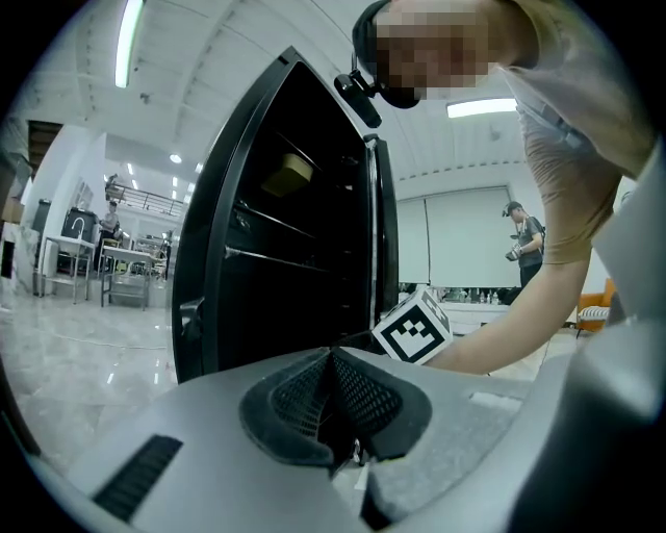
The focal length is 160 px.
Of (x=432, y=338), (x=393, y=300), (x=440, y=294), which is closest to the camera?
(x=432, y=338)

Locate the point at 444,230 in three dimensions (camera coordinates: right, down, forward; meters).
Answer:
(2.170, -0.676, 2.613)

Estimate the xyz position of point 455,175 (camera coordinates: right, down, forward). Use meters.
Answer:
(2.348, -1.720, 2.302)

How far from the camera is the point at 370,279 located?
0.382m

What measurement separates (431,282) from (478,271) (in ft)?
2.888

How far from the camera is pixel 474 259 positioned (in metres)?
2.254

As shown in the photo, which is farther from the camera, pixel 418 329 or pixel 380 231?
pixel 380 231

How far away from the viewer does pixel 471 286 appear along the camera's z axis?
2213 mm

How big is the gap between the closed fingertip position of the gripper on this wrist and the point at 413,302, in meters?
0.097

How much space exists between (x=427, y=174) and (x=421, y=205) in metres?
0.643

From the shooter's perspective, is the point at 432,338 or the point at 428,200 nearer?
the point at 432,338

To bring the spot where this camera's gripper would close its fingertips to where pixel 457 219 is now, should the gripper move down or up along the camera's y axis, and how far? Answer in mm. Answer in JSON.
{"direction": "up", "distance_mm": 943}

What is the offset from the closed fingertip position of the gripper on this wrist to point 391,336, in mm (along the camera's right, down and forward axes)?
(60, 27, 53)

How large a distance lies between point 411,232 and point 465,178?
59.69 inches

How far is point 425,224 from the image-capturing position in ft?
9.373

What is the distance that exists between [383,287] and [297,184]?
385mm

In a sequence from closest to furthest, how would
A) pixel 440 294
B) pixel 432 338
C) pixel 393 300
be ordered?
pixel 432 338 → pixel 393 300 → pixel 440 294

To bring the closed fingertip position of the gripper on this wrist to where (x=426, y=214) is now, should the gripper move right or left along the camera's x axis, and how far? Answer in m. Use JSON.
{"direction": "right", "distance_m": 1.911}

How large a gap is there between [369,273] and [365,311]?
0.313 feet

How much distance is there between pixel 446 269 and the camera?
252.7 cm

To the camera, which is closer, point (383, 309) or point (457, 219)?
point (383, 309)

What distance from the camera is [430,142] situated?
187.6cm

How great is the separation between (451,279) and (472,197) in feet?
5.441

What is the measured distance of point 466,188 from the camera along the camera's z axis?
88.84 inches

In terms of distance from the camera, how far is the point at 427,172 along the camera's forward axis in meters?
2.539

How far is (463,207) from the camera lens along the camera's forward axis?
2.398m

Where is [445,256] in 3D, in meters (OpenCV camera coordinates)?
(2.132, -0.172, 2.571)
